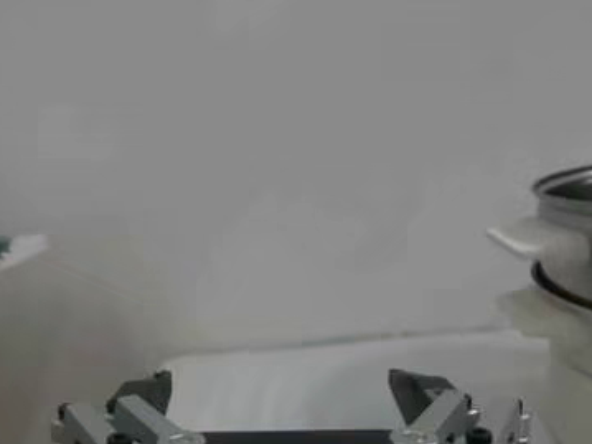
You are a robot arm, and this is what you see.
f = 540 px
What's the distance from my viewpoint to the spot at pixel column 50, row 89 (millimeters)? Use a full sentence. From the viewpoint of this photo, the spot at pixel column 50, row 89 is 717 mm away.
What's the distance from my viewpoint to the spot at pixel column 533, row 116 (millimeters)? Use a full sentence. From the viewpoint of this photo, the spot at pixel column 533, row 116 is 684 mm away.
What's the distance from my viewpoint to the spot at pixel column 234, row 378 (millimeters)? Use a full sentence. From the viewpoint of this photo, the spot at pixel column 234, row 378 is 667 mm away.
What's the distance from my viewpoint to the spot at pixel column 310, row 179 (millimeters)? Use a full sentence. From the viewpoint of this photo, the spot at pixel column 310, row 179 is 715 mm away.
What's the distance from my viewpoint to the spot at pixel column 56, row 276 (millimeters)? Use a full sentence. From the viewpoint of this photo, the spot at pixel column 56, row 276 is 760 mm away.
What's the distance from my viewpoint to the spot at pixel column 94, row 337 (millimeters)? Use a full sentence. From the viewpoint of this photo, the spot at pixel column 94, row 337 is 773 mm away.
